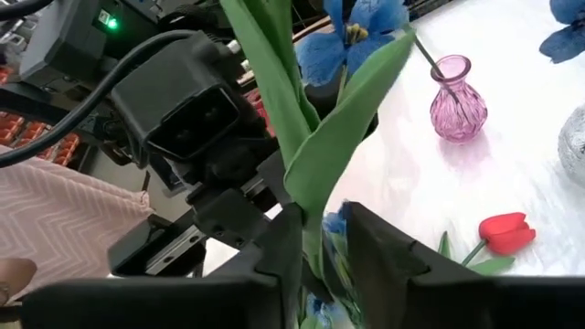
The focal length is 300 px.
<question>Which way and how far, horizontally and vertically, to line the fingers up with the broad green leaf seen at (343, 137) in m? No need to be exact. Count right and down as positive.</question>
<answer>0.01, -0.03</answer>
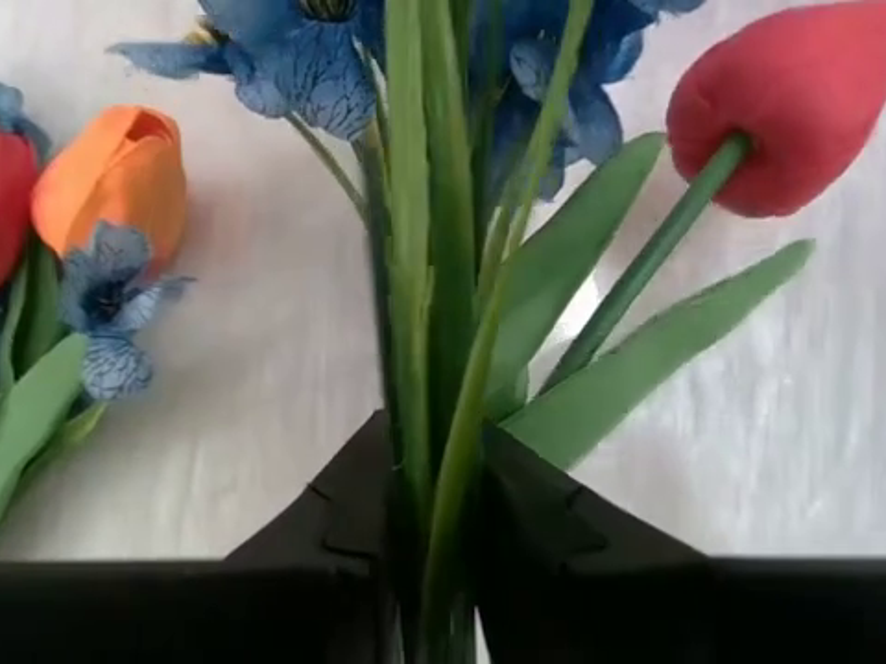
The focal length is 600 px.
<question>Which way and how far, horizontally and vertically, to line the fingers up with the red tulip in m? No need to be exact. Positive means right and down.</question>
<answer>0.06, -0.06</answer>
